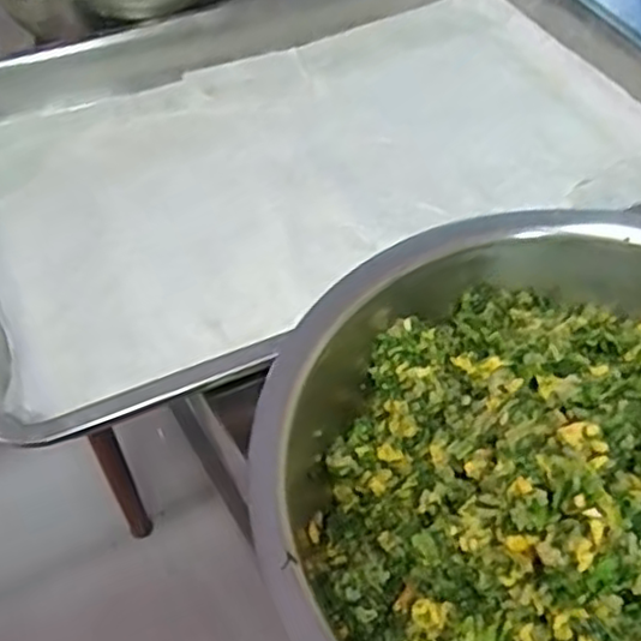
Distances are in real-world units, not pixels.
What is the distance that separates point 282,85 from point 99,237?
0.203 meters

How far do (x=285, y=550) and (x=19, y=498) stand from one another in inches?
37.84

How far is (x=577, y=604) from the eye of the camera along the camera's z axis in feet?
0.881

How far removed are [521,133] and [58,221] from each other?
12.64 inches

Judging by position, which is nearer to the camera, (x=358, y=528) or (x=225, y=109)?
(x=358, y=528)

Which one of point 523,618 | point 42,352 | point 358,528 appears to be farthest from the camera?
point 42,352

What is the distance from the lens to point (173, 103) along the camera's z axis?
0.606 metres

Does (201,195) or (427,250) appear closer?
(427,250)

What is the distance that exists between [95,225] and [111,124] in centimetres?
10.8

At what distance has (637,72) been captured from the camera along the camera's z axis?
56.1 centimetres

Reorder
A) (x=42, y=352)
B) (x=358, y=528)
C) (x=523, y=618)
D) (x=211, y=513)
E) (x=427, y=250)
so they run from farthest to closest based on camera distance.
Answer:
(x=211, y=513) → (x=42, y=352) → (x=427, y=250) → (x=358, y=528) → (x=523, y=618)

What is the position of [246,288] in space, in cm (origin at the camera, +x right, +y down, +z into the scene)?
(-4.6, -1.9, 49.0)

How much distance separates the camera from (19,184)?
0.552 m

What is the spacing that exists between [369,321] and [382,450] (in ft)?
0.237

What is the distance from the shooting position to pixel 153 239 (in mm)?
512

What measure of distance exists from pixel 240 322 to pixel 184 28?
0.884 ft

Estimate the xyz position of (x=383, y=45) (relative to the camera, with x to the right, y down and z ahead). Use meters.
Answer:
(0.050, -0.219, 0.646)

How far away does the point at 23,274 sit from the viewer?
0.489m

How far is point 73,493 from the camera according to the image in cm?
115.4

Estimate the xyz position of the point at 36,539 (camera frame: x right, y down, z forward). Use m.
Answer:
(-0.426, 0.330, 1.171)

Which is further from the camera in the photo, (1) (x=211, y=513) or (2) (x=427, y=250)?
(1) (x=211, y=513)

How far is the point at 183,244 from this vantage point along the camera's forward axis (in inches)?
20.03

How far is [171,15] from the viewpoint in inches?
24.20
